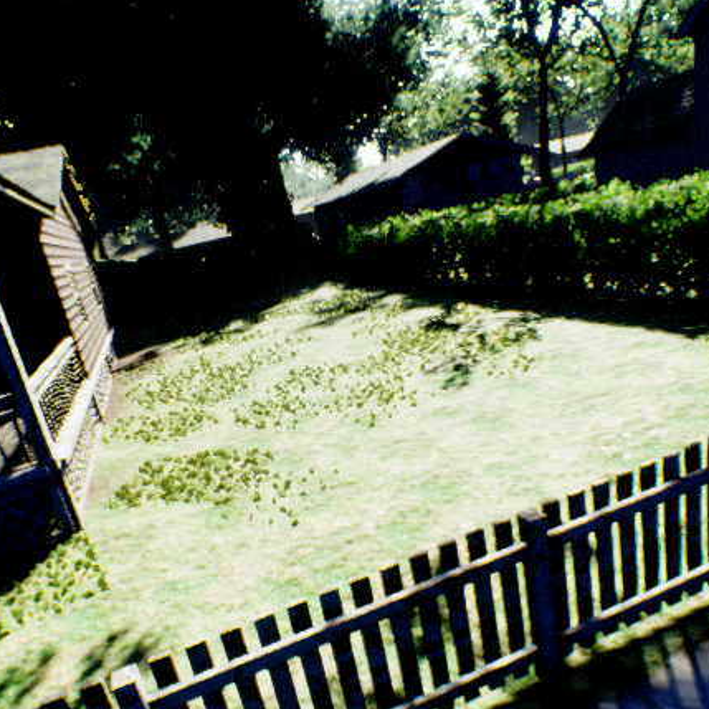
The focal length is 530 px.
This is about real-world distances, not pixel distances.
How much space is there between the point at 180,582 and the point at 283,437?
358 centimetres

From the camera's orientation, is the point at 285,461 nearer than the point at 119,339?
Yes

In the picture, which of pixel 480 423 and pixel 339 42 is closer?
pixel 480 423

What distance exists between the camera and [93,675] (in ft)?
13.9

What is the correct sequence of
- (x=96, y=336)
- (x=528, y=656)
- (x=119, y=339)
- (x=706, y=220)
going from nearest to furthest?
(x=528, y=656), (x=706, y=220), (x=96, y=336), (x=119, y=339)

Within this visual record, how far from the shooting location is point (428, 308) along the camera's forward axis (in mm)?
16460

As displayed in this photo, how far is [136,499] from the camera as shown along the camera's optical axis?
728cm

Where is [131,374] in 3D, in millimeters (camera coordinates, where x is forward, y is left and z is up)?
(15728, 6964, -644)

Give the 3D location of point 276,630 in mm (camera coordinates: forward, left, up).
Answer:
(2881, 446, -1563)

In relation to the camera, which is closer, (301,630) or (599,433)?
(301,630)

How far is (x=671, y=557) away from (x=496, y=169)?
137 feet

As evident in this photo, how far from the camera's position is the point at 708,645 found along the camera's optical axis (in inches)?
145

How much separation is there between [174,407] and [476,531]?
952 cm

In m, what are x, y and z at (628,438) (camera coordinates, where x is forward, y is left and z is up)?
(6.74, -3.26, -1.04)

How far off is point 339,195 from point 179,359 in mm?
34796

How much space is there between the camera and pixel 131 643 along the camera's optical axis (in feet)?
14.9

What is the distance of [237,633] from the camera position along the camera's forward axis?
279 cm

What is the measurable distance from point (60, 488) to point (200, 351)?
10.7m

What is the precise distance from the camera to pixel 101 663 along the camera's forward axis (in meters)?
4.37

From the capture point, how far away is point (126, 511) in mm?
7067

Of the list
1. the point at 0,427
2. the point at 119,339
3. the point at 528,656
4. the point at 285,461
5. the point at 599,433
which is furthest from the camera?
the point at 119,339

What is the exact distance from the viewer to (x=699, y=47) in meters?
22.3

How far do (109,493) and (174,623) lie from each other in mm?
3680
